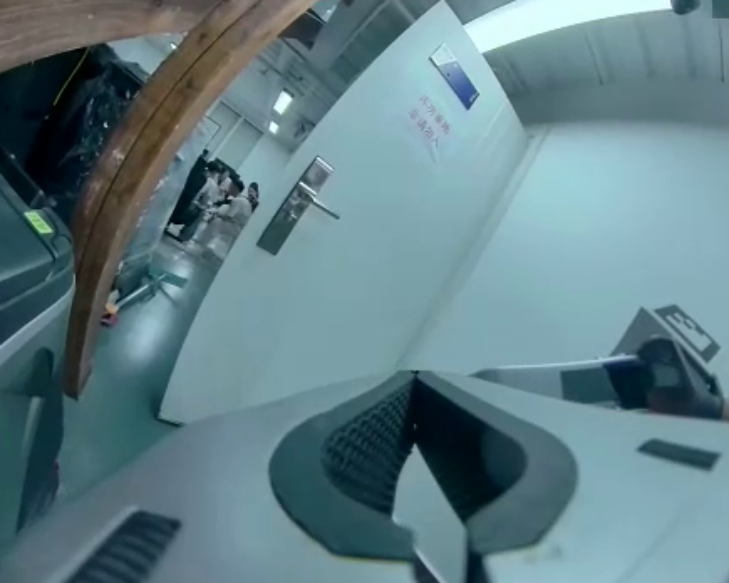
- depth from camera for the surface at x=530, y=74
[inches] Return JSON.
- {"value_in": 41.6}
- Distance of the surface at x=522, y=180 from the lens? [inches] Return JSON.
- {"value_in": 41.4}
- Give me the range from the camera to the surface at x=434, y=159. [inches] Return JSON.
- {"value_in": 35.3}
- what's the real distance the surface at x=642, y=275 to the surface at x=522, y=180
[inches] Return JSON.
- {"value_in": 29.4}
